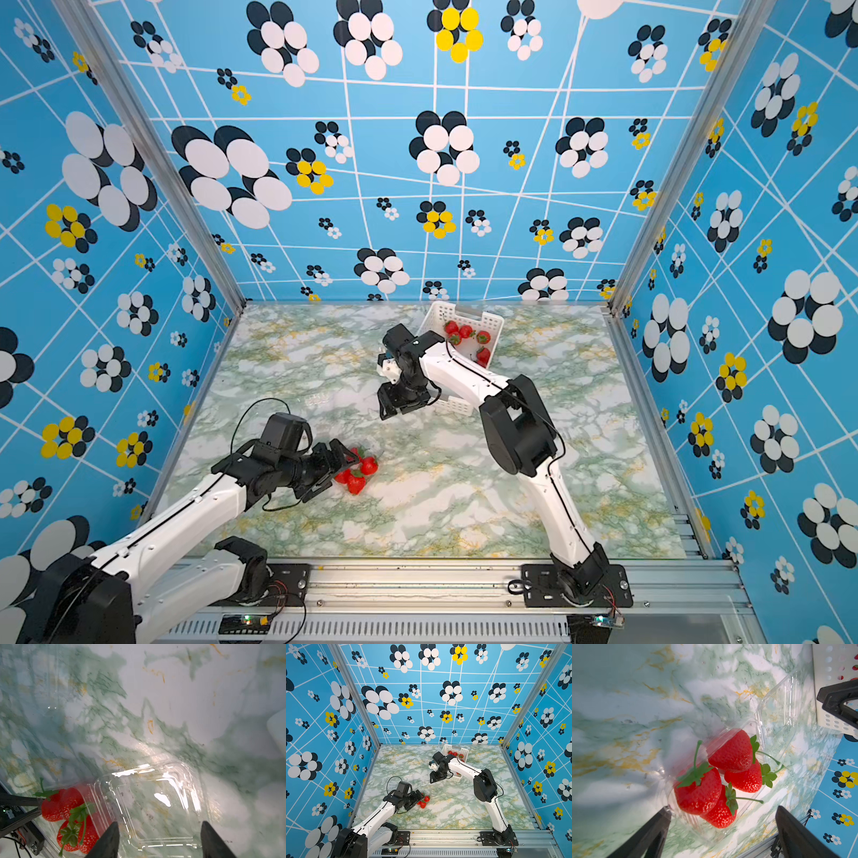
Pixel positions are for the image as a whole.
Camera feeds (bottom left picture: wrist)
With 4 inches more along my pointing direction, would I still be short of the hinged lid located at (155, 811)?
nope
